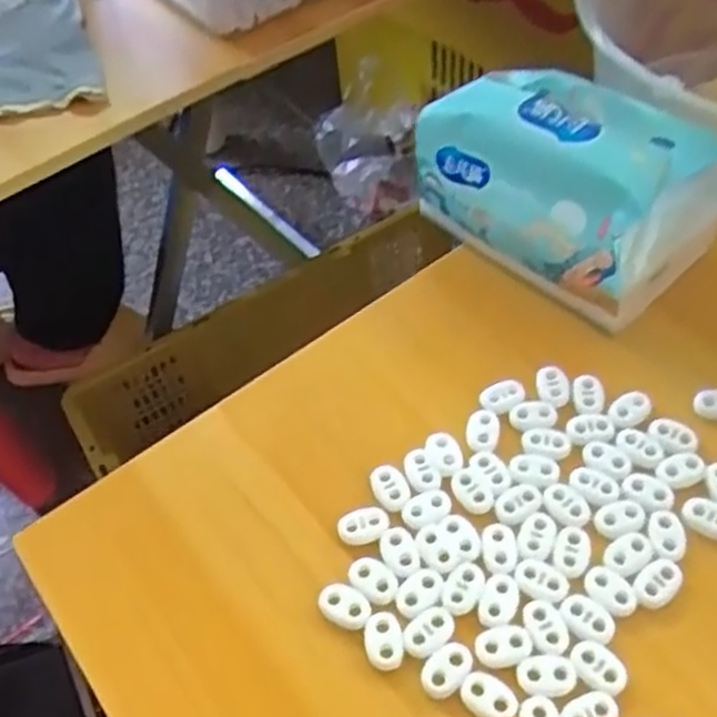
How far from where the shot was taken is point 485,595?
12.96 inches

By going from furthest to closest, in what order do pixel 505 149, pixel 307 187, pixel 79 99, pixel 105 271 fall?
pixel 307 187 → pixel 105 271 → pixel 79 99 → pixel 505 149

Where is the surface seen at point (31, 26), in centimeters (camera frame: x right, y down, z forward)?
(-25.6, -26.1, 63.2)

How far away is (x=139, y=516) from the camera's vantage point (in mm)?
367

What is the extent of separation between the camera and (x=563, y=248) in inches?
15.56

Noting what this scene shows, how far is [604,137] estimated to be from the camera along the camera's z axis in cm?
37.4

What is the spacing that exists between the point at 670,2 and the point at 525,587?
559mm

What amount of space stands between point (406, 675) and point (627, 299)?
207mm

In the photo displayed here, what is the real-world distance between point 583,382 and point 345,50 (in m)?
0.871

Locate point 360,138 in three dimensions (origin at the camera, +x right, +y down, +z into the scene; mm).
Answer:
(3, -328, 1184)

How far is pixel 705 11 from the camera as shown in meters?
0.661

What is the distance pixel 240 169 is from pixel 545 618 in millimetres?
1158

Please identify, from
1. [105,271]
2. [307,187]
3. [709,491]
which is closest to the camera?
[709,491]

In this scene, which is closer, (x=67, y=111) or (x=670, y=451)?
(x=670, y=451)

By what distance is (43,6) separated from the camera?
2.125 feet

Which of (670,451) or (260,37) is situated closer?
(670,451)

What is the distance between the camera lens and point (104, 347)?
3.240 ft

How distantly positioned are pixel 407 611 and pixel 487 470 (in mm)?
75

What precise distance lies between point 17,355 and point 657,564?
0.864m

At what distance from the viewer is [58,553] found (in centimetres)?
36.5

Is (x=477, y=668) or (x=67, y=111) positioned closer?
(x=477, y=668)

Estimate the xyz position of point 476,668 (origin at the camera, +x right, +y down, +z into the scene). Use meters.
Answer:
(0.046, 0.122, 0.312)

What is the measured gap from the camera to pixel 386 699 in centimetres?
31.5
